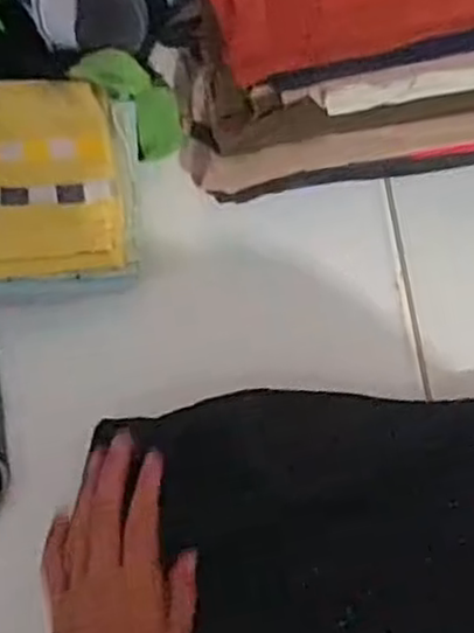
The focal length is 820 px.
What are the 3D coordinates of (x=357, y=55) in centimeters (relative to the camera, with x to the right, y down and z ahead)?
(8.5, -18.3, 55.3)

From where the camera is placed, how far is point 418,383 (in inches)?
22.96

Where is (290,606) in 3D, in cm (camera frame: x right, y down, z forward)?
(3.7, 18.8, 55.0)

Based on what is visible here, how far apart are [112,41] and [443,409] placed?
14.41 inches

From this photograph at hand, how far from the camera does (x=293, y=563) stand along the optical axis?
556 millimetres

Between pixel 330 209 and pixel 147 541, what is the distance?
0.281 meters

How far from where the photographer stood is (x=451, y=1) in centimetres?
54.0

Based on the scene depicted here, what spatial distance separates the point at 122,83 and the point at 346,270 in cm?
22.0

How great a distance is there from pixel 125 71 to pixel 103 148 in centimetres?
6.3

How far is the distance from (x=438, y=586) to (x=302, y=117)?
1.095 ft

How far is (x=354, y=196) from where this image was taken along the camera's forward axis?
2.058 ft

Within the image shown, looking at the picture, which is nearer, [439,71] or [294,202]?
[439,71]

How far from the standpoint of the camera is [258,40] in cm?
53.5

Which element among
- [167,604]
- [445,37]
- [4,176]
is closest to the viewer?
[167,604]

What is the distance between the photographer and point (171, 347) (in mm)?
606

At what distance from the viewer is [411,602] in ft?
1.790

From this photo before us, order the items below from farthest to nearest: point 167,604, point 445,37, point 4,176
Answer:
point 4,176, point 445,37, point 167,604

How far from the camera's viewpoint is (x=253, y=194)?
0.620 metres

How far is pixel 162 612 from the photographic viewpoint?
477mm

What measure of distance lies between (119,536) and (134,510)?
0.016 metres

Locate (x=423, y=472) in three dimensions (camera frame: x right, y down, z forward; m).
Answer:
(0.128, 0.106, 0.558)

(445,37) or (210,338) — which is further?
(210,338)

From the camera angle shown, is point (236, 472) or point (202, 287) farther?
point (202, 287)
